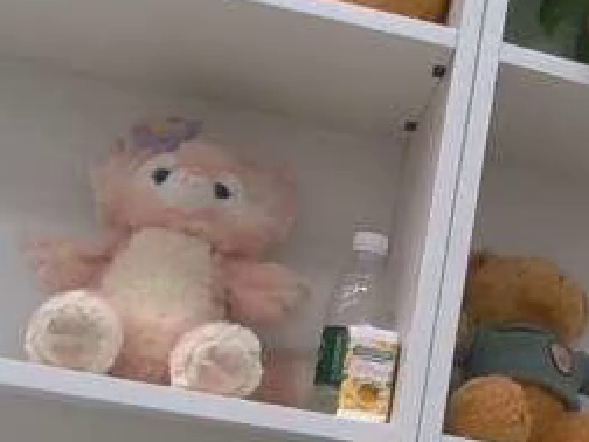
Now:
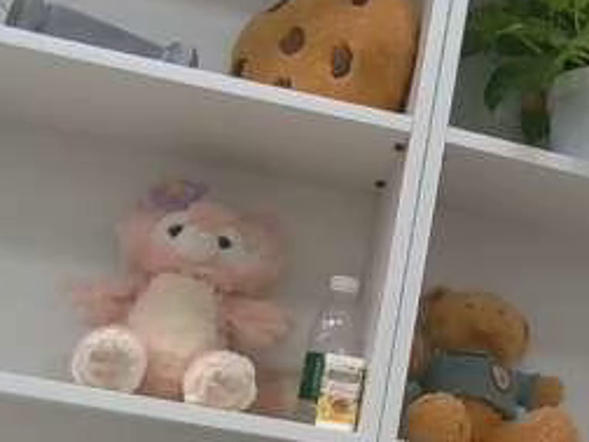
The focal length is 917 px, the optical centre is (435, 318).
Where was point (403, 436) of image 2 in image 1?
[448, 429]
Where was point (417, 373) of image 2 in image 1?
[461, 351]
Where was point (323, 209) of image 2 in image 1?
[341, 157]
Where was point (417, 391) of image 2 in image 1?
[462, 374]
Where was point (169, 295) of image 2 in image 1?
[153, 254]
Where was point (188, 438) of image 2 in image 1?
[178, 432]
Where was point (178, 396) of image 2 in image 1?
[163, 378]
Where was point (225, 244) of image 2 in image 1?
[223, 193]
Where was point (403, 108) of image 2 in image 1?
[444, 20]
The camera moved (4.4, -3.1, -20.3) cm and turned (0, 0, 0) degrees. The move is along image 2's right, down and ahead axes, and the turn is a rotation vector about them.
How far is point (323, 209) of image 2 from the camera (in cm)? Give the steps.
Match in image 1: (341, 157)
Lens distortion: small
With the camera's turn undone = (341, 157) rotated by (0, 0, 0) degrees = (341, 157)
Disparity in y = 157 − 209 = -52 px
Pixels from centre = 157 − 318 = -161 px
Depth = (focal length × move down − pixels from centre × move ahead) / disparity = (917 × (-3.1) − (-161) × (-20.3)) / (-52) = (-2842.7 − 3268.3) / (-52) = -6111 / (-52) = 117.5 cm
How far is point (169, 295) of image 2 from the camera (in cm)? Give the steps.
Match in image 1: (153, 254)
Lens distortion: small
With the camera's turn undone = (153, 254) rotated by (0, 0, 0) degrees = (153, 254)
Disparity in y = 254 − 295 = -41 px
Pixels from centre = 254 − 318 = -64 px
Depth = (focal length × move down − pixels from centre × move ahead) / disparity = (917 × (-3.1) − (-64) × (-20.3)) / (-41) = (-2842.7 − 1299.2) / (-41) = -4141.9 / (-41) = 101.0 cm
